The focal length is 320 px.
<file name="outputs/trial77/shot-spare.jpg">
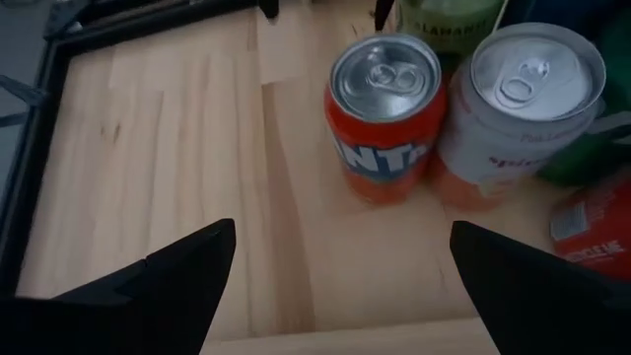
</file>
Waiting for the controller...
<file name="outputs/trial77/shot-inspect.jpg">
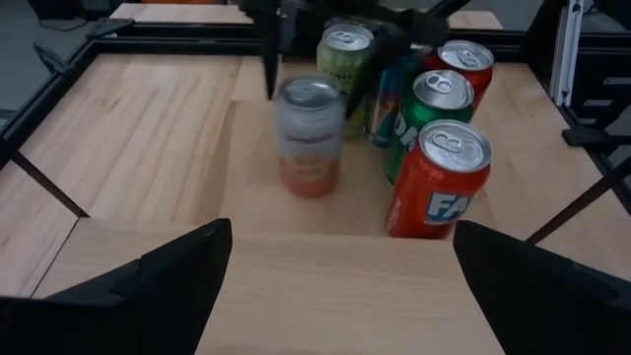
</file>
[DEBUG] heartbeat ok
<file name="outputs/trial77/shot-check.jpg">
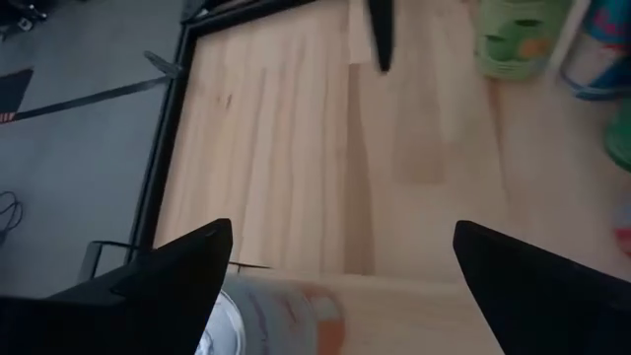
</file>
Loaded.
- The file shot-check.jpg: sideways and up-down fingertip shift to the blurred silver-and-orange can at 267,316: 3.6 cm left, 6.5 cm down
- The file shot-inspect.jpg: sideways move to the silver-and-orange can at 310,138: 1.8 cm left
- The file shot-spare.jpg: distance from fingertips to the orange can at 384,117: 6.7 cm
